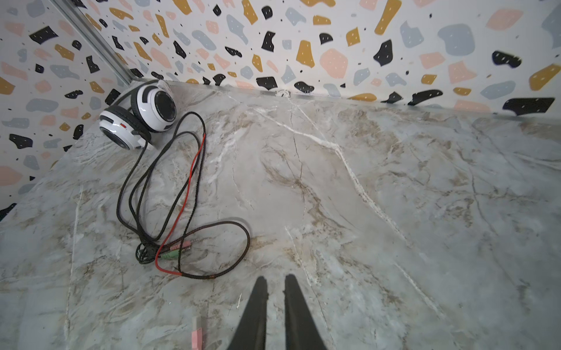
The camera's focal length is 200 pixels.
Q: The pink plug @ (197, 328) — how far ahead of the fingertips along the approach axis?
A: 3.7 in.
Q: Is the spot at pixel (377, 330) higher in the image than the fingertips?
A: No.
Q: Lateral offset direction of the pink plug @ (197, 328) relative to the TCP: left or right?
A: Left.
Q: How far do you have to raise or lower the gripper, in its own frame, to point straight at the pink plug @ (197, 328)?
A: 8.6 in down.
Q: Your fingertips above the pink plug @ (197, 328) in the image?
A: Yes.
